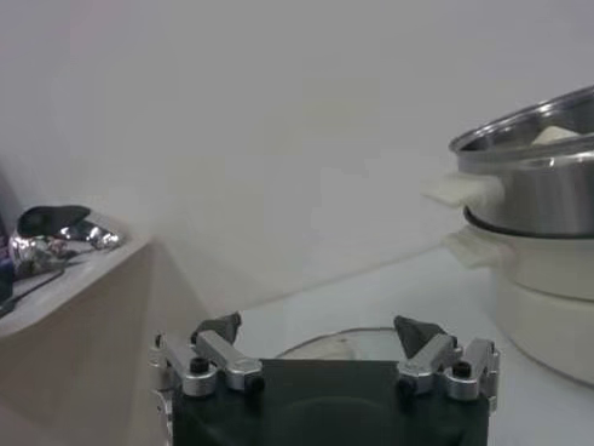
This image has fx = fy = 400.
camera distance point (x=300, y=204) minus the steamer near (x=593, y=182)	18.5 inches
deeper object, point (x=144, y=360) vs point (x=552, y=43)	point (x=144, y=360)
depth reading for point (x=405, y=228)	28.7 inches
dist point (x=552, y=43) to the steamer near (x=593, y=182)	20.2 inches
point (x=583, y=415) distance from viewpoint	12.5 inches
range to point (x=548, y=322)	12.9 inches
